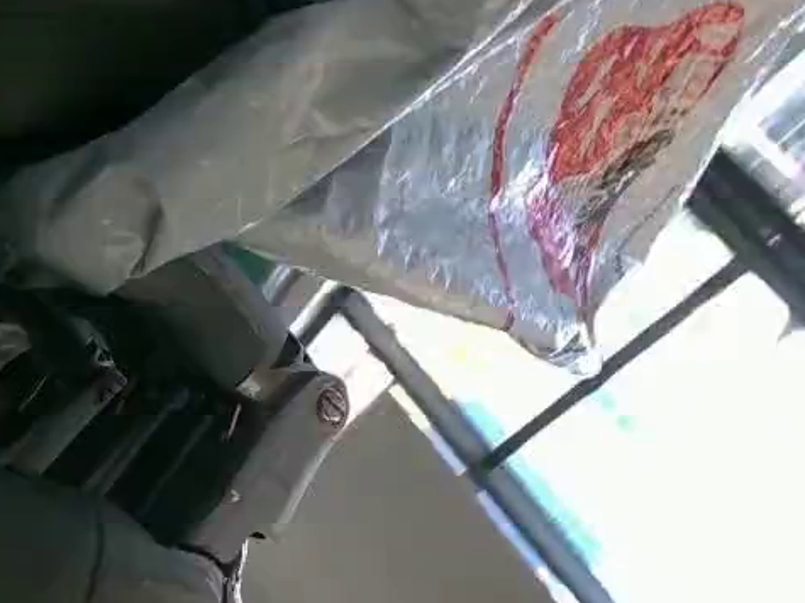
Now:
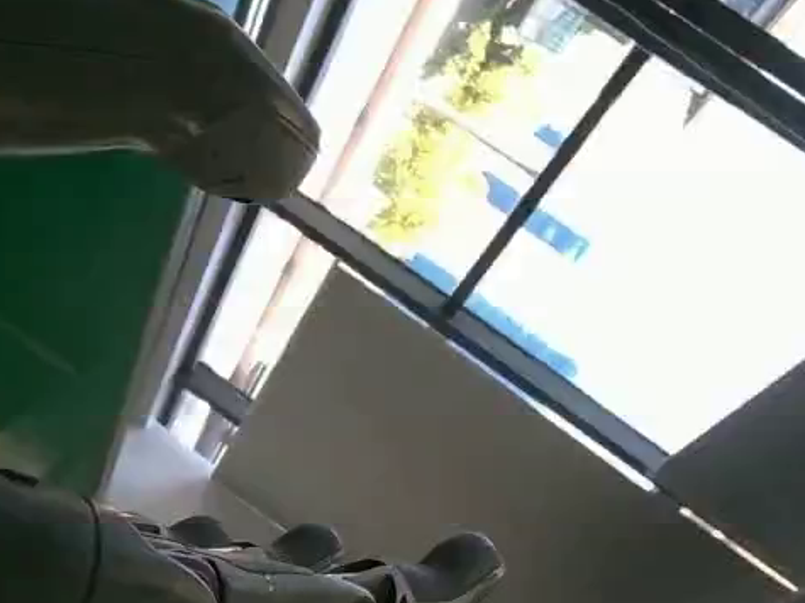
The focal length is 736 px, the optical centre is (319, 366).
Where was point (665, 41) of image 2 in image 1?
[764, 262]
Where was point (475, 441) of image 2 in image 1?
[481, 601]
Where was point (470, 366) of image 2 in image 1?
[495, 524]
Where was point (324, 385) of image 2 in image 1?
[346, 500]
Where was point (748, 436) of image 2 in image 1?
out of view
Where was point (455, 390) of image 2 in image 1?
[473, 544]
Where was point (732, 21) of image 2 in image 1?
out of view
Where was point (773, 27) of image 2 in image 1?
out of view
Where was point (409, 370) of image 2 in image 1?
[433, 510]
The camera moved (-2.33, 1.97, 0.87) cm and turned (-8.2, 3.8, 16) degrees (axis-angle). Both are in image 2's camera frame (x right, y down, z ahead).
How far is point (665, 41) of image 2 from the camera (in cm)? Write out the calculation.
In image 1: (764, 262)
Lens distortion: small
Without the rotation = (764, 262) rotated by (8.2, -3.8, -16) degrees = (657, 44)
Shift in x = 657 - 665 = -8 px, too small to triangulate
Estimated depth ~ 222.1 cm
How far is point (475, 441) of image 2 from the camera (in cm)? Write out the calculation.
In image 1: (481, 601)
Lens distortion: small
Without the rotation = (481, 601) rotated by (8.2, -3.8, -16) degrees = (468, 444)
Shift in x = 468 - 475 = -7 px, too small to triangulate
Estimated depth ~ 299.0 cm
